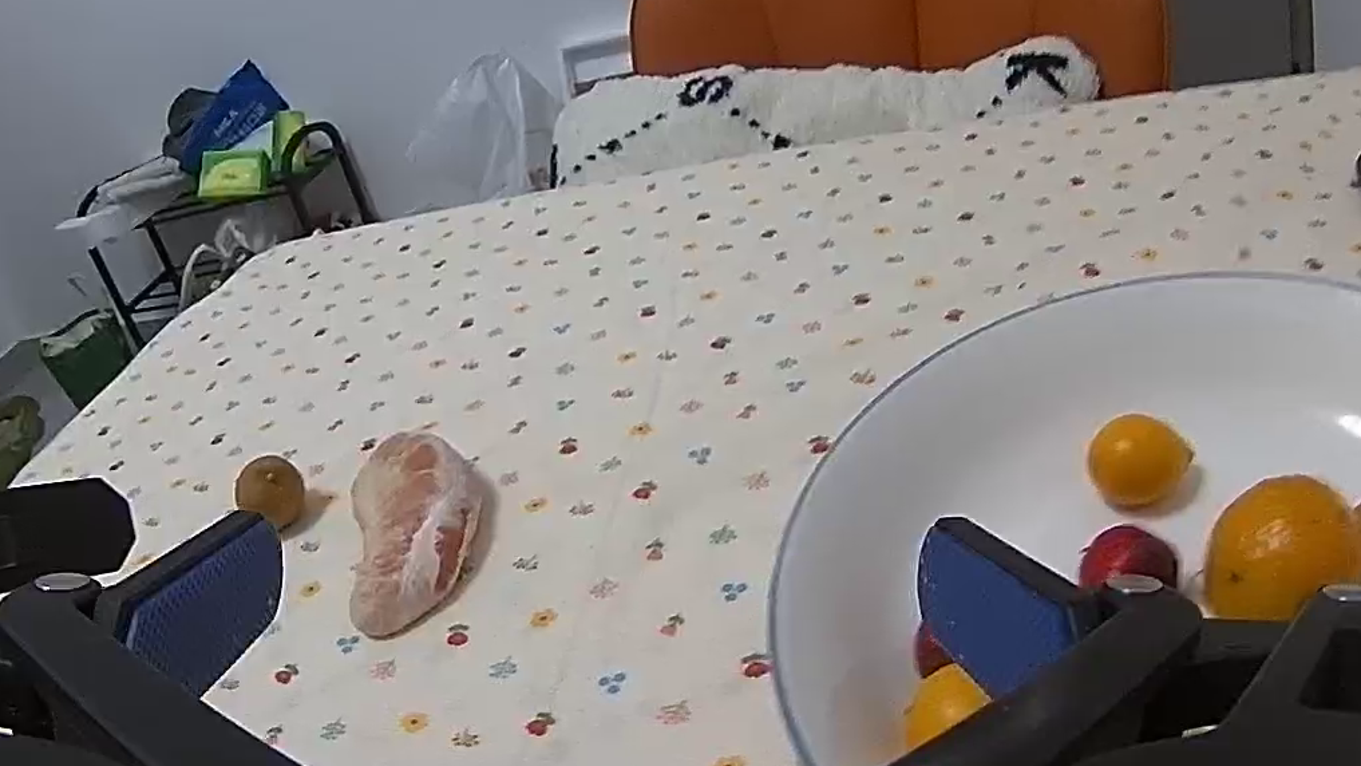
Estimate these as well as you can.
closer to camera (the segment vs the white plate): The white plate.
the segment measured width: 1.6 inches.
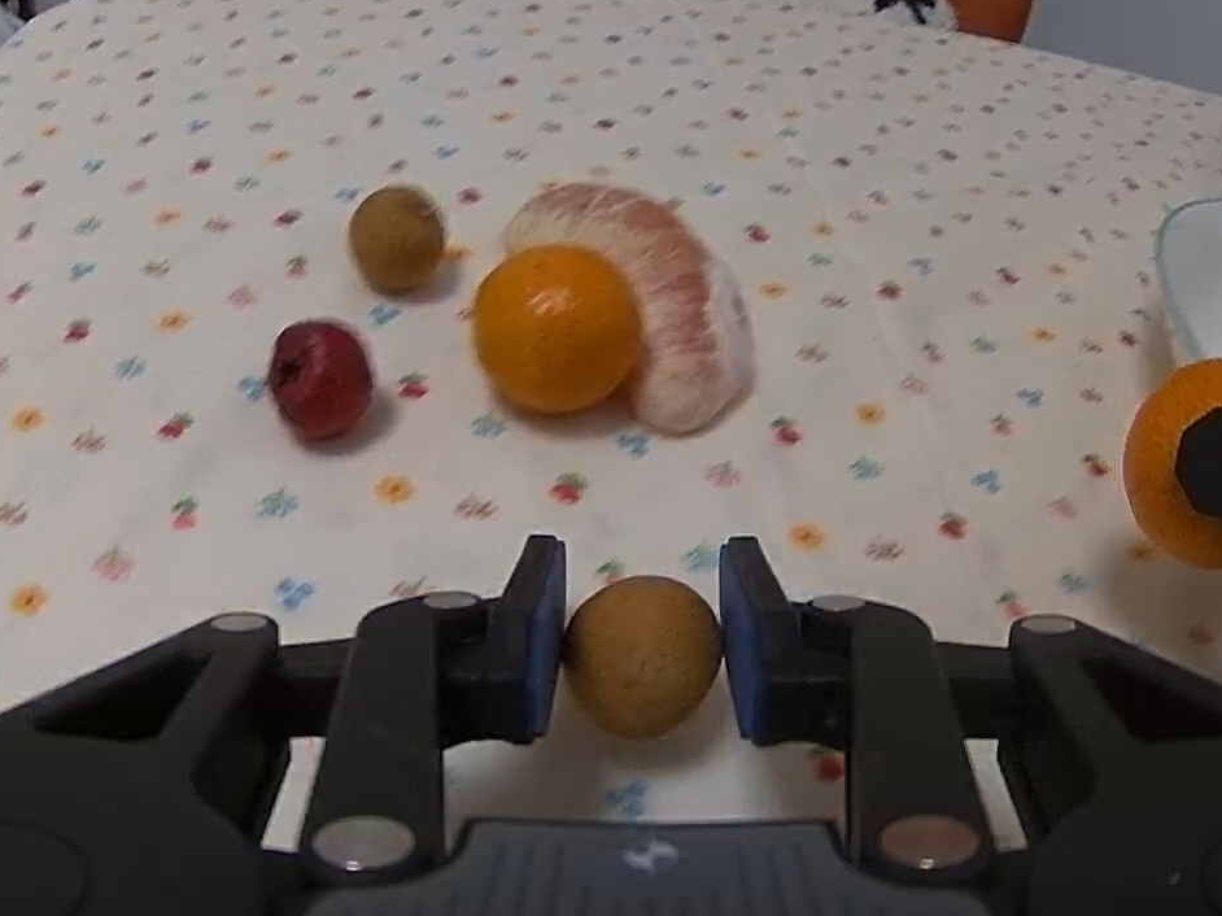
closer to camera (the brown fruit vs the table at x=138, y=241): The brown fruit.
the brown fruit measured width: 0.9 inches.
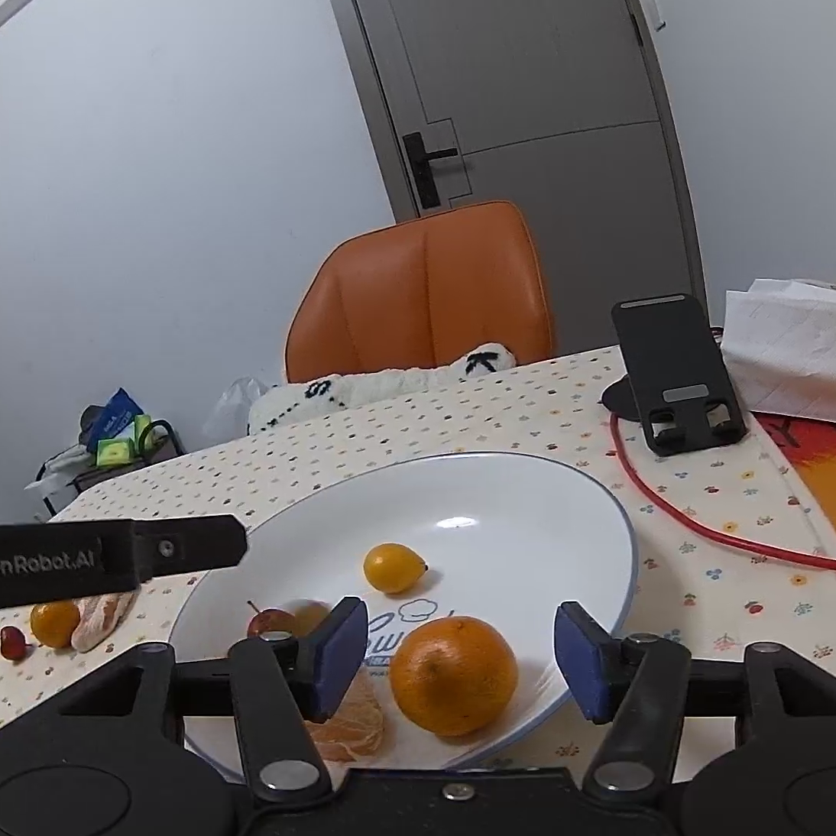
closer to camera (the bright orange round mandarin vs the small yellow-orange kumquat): The bright orange round mandarin.
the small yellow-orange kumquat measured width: 1.0 inches.
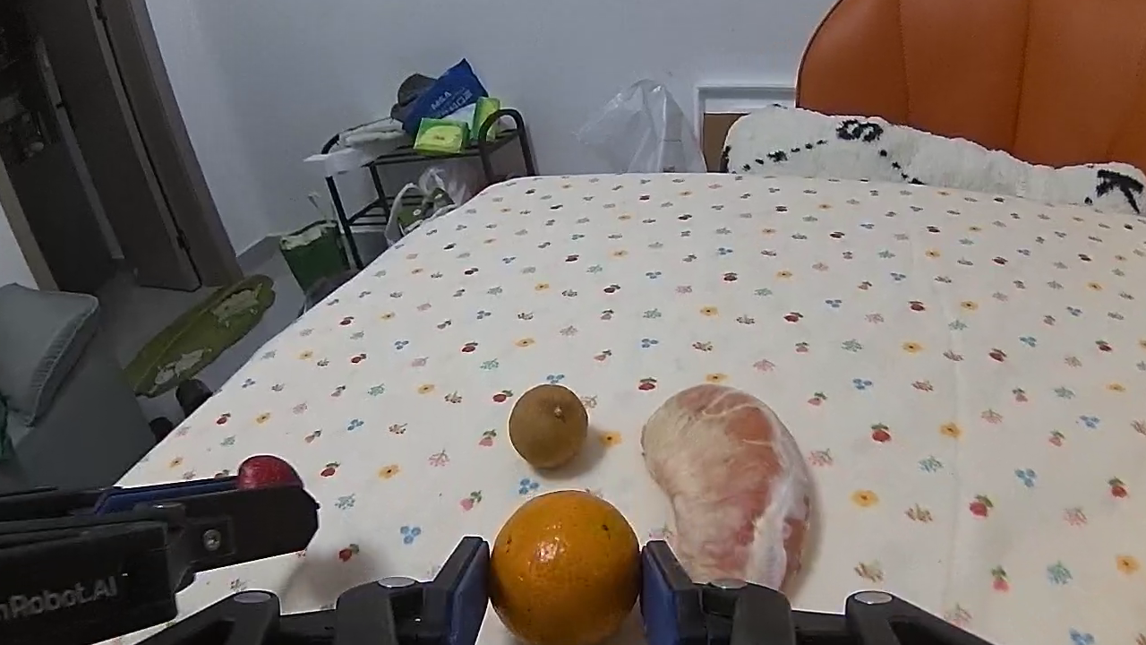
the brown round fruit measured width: 1.1 inches.
